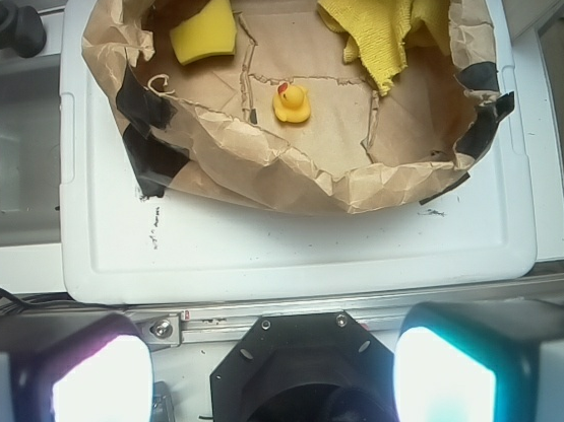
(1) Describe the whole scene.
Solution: A brown paper container with black tape on its edges sits on a white plastic surface, with a toy duck, a yellow block and a textured yellow cloth inside. At the bottom of the view are black mechanical parts and two brightly glowing gripper fingers. A grey recessed area is partly visible at the left.
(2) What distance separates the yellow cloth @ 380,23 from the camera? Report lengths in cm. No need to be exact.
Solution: 27 cm
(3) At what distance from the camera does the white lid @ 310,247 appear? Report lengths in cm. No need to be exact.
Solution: 28 cm
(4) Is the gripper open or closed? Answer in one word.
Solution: Open
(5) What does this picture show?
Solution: A robot gripper's camera looks down at a crumpled brown paper container holding a small yellow rubber duck, a yellow sponge-like block and a yellow cloth.
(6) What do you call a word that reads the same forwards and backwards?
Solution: It is called a palindrome.
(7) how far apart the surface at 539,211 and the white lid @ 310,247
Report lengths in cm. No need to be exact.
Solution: 21 cm
